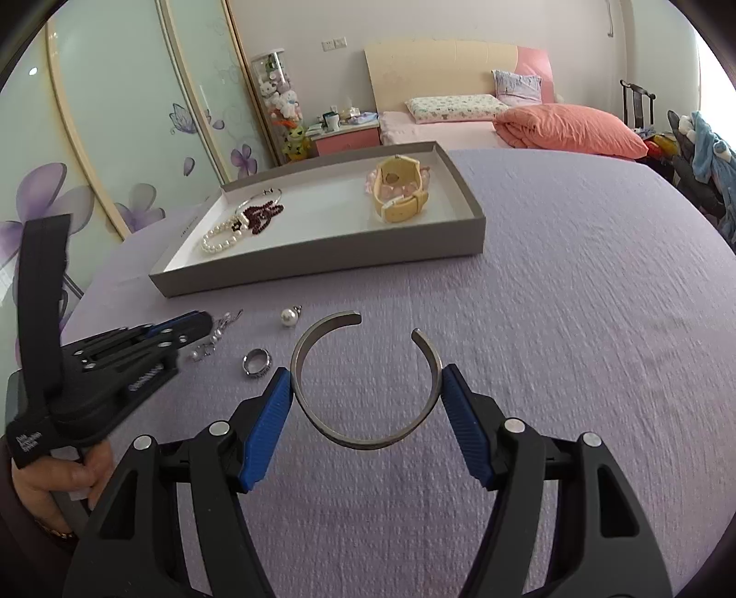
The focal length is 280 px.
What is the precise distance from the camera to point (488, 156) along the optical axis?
13.96 inches

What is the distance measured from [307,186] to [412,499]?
369 mm

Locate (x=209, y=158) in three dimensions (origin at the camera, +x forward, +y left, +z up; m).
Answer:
(1.225, 0.856, 0.762)

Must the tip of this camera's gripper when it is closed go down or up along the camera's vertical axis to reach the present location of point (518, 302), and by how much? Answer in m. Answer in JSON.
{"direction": "up", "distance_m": 0.034}

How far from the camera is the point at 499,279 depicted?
0.637 feet

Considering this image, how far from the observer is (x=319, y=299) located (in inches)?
8.45

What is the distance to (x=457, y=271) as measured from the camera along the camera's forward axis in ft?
0.683

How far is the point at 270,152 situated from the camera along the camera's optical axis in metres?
1.994

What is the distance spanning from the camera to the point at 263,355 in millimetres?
187

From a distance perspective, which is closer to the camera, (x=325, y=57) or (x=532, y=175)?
(x=532, y=175)

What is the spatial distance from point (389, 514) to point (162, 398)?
0.189m

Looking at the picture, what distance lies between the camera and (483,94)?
1.575m

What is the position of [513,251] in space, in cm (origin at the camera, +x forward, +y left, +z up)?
(21.2, -12.2, 3.9)

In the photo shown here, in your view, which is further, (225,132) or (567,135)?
(225,132)

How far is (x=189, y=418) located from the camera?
0.523 feet

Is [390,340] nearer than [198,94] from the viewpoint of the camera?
Yes

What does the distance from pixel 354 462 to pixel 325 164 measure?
360 millimetres

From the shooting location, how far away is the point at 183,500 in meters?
0.118

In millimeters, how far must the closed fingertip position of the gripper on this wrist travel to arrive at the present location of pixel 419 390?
39

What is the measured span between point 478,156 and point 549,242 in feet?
0.710

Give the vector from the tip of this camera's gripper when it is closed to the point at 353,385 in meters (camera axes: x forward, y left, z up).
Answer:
(0.033, 0.009, -0.014)

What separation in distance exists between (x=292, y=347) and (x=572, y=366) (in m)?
0.184

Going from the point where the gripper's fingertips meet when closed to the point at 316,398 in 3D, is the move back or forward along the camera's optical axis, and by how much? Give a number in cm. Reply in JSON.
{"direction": "forward", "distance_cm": 3.0}

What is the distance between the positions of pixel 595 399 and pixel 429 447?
10.4 centimetres

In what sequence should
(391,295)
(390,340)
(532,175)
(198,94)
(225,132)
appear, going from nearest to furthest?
(390,340) < (391,295) < (532,175) < (198,94) < (225,132)

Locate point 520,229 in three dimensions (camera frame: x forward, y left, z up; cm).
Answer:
(23.0, -14.1, 6.4)

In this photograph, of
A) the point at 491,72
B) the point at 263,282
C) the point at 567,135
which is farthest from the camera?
the point at 491,72
